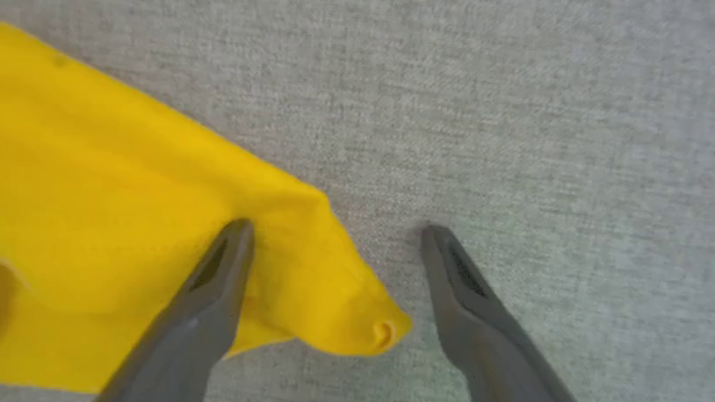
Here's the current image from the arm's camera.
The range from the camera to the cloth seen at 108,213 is 9.5 cm.
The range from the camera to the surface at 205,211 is 10.0 cm.
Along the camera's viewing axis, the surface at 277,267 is 10.2 cm out.
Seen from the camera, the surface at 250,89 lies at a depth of 9.5 cm.
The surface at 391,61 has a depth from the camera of 9.5 cm.
